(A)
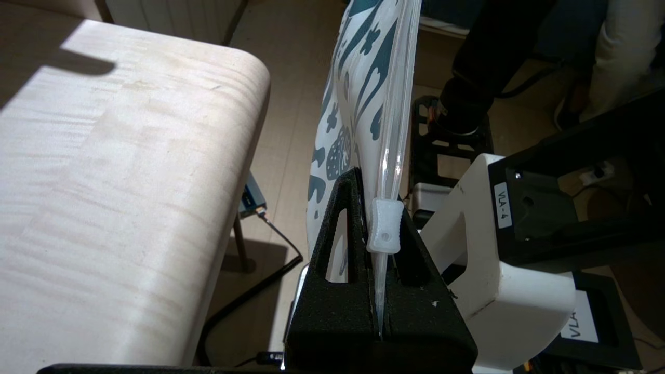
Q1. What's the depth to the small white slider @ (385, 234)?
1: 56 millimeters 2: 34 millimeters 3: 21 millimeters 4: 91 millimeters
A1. 4

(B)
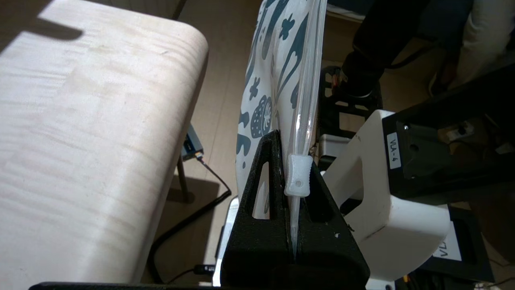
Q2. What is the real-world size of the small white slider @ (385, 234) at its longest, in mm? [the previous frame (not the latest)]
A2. 15 millimeters

